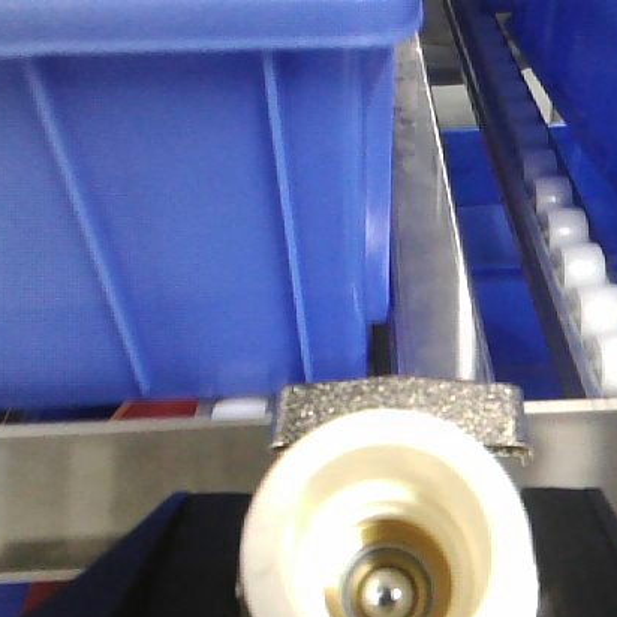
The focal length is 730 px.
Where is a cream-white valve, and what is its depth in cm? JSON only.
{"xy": [388, 450], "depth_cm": 9.4}
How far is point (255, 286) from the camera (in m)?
0.260
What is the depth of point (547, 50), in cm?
51.3
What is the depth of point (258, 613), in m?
0.081
